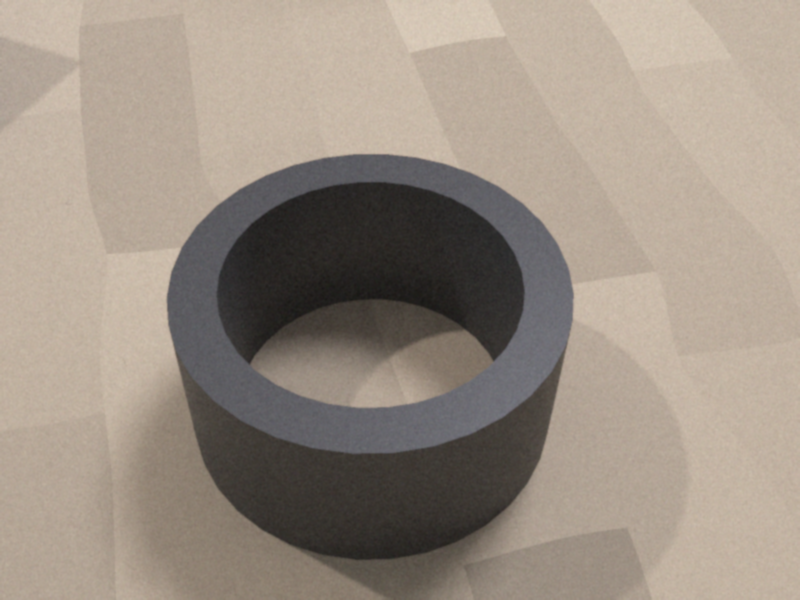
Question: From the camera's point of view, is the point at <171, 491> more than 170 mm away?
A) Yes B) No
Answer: A

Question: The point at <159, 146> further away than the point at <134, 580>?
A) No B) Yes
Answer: B

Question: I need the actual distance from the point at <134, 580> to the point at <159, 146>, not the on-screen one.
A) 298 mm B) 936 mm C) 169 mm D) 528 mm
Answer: C

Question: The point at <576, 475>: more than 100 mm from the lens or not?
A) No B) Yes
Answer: B

